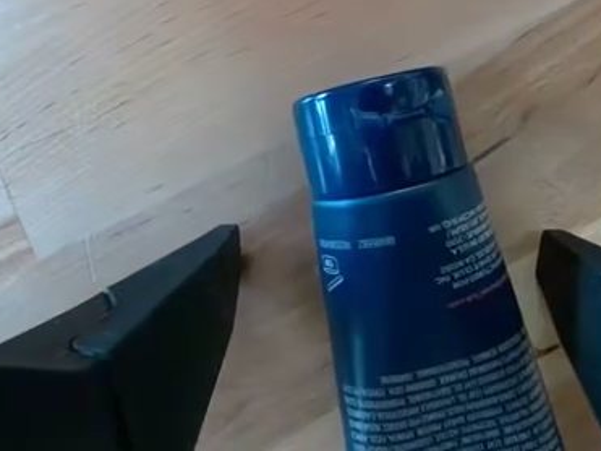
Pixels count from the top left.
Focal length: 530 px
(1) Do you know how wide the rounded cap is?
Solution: About 1.8 cm.
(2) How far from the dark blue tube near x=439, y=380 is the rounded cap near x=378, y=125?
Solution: About 4.4 cm, straight-line.
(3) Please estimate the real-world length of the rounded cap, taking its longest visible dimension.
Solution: That's around 2.7 cm.
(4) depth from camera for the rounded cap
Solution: Around 8.6 cm.
